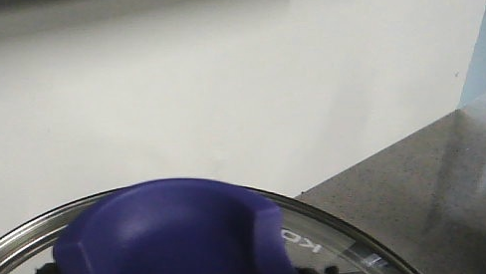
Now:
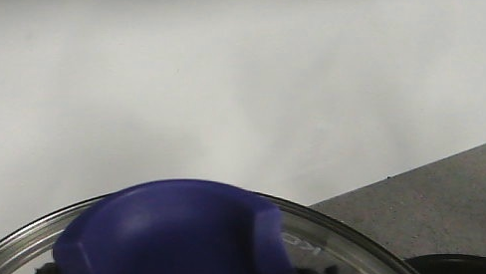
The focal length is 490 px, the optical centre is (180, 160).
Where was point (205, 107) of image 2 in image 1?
[88, 158]
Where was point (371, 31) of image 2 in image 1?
[249, 59]
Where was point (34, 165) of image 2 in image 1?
out of view
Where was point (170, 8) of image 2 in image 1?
[23, 68]
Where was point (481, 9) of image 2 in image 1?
[356, 22]
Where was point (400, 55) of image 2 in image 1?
[285, 76]
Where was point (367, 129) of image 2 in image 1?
[269, 150]
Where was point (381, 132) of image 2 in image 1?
[284, 150]
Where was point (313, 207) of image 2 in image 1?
hidden
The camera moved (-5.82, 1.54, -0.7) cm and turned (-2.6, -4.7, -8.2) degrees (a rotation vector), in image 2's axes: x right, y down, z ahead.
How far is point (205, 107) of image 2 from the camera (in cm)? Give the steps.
Match in image 1: (88, 158)
Lens distortion: small
Without the rotation = (88, 158) rotated by (2.6, 4.7, 8.2) degrees = (132, 126)
Disparity in x = 132 - 205 = -73 px
Pixels from centre = 132 - 180 = -48 px
Depth = (focal length * move right - pixels from centre * move ahead) / disparity = (490 * (-5.82) - (-48) * (-0.7)) / (-73) = (-2851.8 - 33.6) / (-73) = -2885.4 / (-73) = 39.5 cm
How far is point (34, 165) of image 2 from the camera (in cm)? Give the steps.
Match in image 1: out of view, so can't triangulate
Depth ~ 34.1 cm
